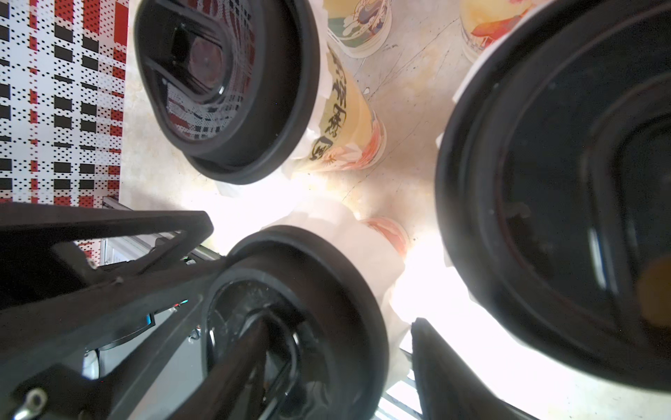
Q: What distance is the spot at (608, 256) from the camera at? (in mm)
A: 46 mm
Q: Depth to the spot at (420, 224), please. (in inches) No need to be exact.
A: 9 in
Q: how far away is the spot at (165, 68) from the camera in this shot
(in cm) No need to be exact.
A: 9 cm
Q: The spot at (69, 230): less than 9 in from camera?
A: yes
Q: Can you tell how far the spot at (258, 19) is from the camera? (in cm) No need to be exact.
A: 8 cm
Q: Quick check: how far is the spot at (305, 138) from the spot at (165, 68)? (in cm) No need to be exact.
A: 6 cm
